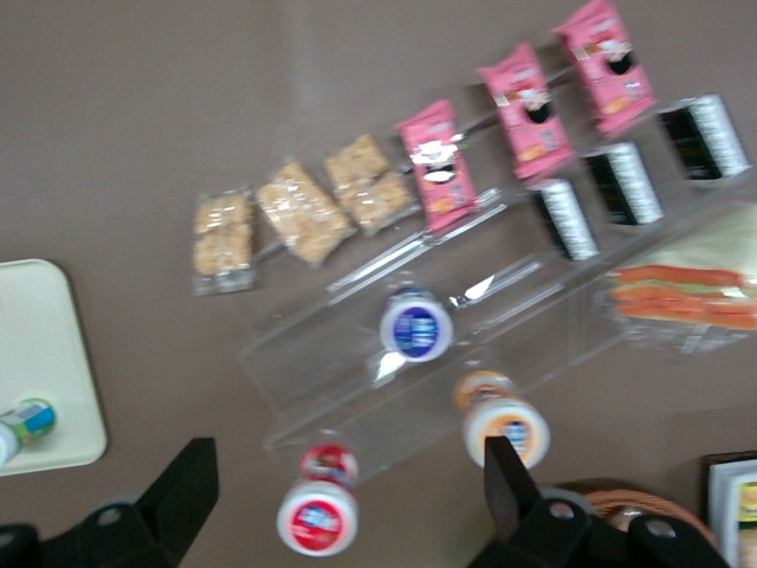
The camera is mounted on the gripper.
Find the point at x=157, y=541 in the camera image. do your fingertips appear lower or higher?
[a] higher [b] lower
a
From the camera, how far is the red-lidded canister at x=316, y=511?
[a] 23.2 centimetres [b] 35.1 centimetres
b
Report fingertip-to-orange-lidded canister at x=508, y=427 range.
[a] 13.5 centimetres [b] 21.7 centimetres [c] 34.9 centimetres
b
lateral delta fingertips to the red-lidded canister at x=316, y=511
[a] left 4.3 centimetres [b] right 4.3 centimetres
a
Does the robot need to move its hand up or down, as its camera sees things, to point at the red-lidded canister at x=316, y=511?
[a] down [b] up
a
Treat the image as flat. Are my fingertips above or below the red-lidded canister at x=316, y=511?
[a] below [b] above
b
